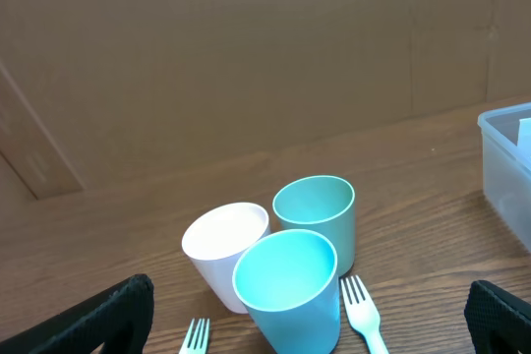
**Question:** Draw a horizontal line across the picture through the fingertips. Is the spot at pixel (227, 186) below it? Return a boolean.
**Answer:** false

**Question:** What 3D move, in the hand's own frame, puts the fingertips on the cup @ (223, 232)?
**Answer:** left: 8.4 cm, down: 10.7 cm, forward: 17.7 cm

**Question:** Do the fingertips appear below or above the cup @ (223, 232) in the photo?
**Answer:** below

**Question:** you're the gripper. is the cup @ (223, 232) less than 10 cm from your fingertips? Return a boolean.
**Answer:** false

